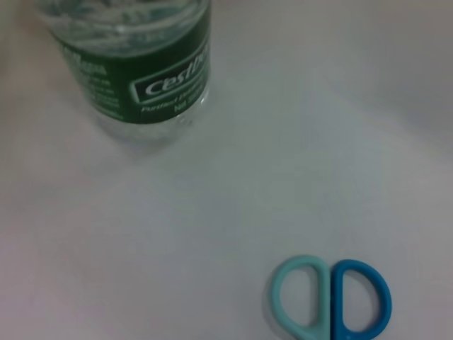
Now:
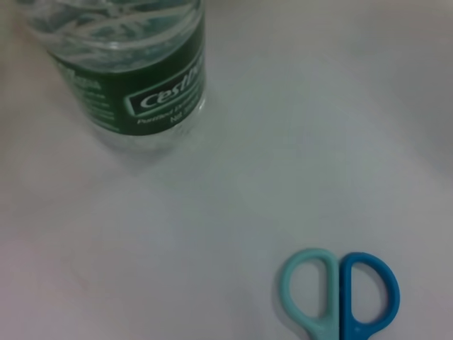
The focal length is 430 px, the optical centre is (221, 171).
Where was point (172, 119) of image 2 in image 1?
[176, 108]
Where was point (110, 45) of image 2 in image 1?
[119, 29]
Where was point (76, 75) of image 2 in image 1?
[82, 60]
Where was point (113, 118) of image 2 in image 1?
[118, 105]
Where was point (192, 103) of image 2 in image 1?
[197, 92]
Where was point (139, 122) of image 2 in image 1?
[143, 109]
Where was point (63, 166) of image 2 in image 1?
[65, 155]
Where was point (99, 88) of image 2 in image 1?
[105, 73]
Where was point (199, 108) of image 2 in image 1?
[202, 100]
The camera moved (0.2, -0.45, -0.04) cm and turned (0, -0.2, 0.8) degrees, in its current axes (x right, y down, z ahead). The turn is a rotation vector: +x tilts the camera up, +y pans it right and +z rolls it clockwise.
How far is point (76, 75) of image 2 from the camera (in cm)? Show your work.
Match in image 1: (82, 60)
Lens distortion: small
Without the rotation = (82, 60) rotated by (0, 0.2, -0.8) degrees = (82, 62)
Shift in y = 62 - 75 = -13 px
Pixels from centre = 62 - 171 = -109 px
Depth = (focal length · move down - pixels from centre · move ahead) / shift = (430 · (-0.45) - (-109) · (-0.04)) / (-13) = (-193.5 - 4.36) / (-13) = -197.86 / (-13) = 15.2 cm
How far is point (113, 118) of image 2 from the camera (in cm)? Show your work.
Match in image 1: (118, 105)
Lens distortion: small
Without the rotation = (118, 105) rotated by (0, 0.2, -0.8) degrees = (119, 106)
Shift in y = 106 - 118 = -12 px
Pixels from centre = 106 - 171 = -65 px
Depth = (focal length · move down - pixels from centre · move ahead) / shift = (430 · (-0.45) - (-65) · (-0.04)) / (-12) = (-193.5 - 2.6) / (-12) = -196.1 / (-12) = 16.3 cm
